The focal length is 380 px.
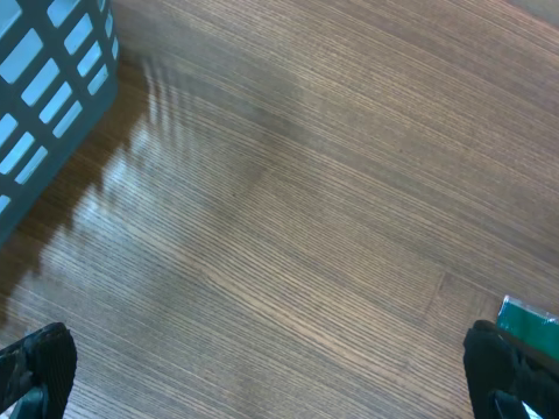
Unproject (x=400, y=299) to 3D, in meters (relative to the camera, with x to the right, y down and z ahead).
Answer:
(0.091, 0.069, 0.288)

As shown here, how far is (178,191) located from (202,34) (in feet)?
0.48

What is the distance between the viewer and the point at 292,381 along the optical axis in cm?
26.4

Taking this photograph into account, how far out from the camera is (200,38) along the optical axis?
327 mm

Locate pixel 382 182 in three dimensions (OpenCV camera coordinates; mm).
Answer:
(84, -22, 312)

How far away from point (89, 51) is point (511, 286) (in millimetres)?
347

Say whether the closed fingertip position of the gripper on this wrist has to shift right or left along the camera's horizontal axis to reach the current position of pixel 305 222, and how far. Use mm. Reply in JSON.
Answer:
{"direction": "right", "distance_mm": 23}

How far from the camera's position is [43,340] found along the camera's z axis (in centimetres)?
8.0

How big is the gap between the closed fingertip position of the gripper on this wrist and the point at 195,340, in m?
0.19

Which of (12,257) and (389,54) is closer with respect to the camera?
(12,257)

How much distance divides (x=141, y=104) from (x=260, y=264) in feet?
0.53

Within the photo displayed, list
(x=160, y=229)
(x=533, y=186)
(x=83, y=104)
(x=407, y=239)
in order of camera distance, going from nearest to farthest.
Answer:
(x=83, y=104) → (x=160, y=229) → (x=407, y=239) → (x=533, y=186)

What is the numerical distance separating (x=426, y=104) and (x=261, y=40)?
0.16 m

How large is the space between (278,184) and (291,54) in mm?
123

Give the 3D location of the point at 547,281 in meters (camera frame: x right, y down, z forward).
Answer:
(0.217, 0.058, 0.307)

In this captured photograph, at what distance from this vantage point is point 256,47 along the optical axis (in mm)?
332

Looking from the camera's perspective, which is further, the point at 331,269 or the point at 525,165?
the point at 525,165

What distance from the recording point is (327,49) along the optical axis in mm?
340

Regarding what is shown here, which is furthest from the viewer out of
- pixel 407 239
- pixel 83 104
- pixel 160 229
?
pixel 407 239

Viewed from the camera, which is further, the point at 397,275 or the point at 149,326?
the point at 397,275

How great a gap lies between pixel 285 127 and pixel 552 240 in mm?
241

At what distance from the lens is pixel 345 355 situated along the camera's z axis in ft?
0.90

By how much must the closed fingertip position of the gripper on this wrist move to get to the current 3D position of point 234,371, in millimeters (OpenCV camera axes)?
(-28, 79, 166)

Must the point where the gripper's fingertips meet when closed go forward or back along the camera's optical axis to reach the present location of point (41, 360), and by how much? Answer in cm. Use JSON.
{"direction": "back", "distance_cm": 1.7}

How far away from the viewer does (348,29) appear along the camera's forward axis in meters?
0.35

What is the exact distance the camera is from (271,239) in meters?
0.29

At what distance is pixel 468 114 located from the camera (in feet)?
1.11
